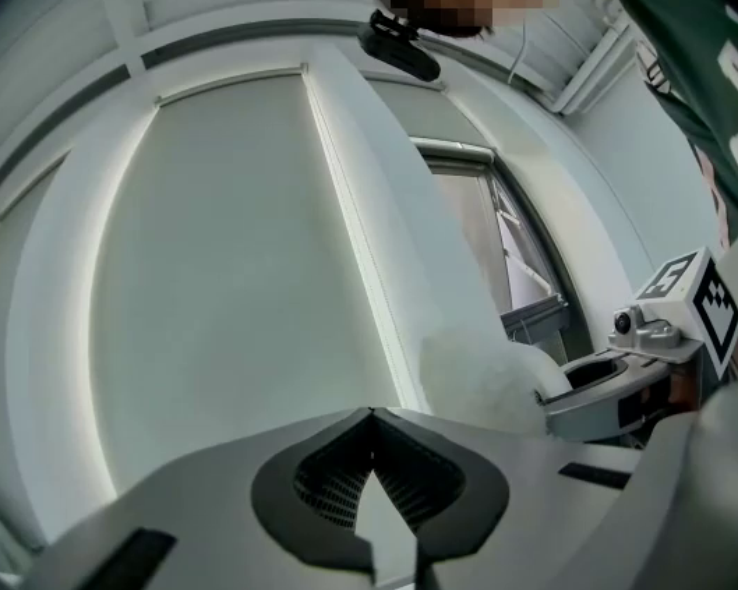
Q1. In this picture, how far from the camera is pixel (x=480, y=251)? Reply in plain English.
A1. It's roughly 0.93 metres from the lens.

Q2. How much more distant than pixel (x=285, y=310) is pixel (x=342, y=207)? Reply in plain English.
A2. Pixel (x=342, y=207) is 0.10 metres farther back.

Q3. Pixel (x=526, y=318) vs pixel (x=279, y=301): how much deeper into the scene is the first? Reply in plain English.
A3. Estimated 0.18 metres.

Q4. Estimate the distance between the camera and pixel (x=249, y=318). Reply in plain English.
A4. Maybe 0.39 metres.

Q5. From the camera, how far is pixel (x=223, y=225)? Reply in plain English.
A5. Pixel (x=223, y=225) sits about 0.44 metres away.

Q6. How far is pixel (x=223, y=225) away from pixel (x=285, y=310)? Reply in plain English.
A6. It comes to 0.27 metres.

